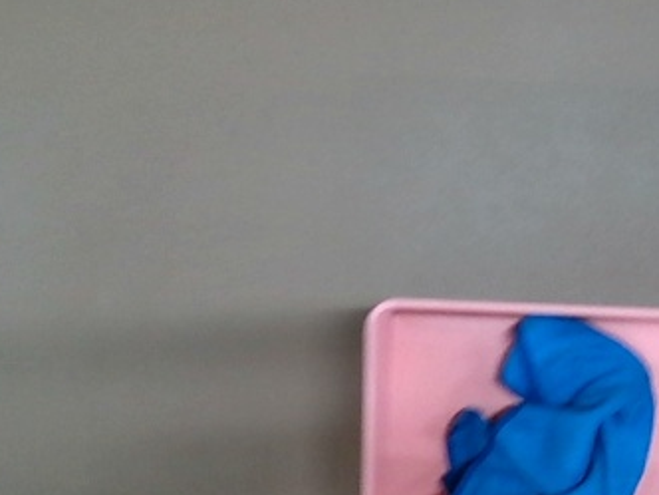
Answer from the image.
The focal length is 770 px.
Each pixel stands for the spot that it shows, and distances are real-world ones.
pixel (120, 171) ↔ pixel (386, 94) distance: 7.2 inches
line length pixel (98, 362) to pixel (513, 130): 12.6 inches
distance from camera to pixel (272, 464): 20.6 inches
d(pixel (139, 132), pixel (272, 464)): 9.4 inches
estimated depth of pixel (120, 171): 21.0 inches
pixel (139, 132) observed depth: 20.9 inches
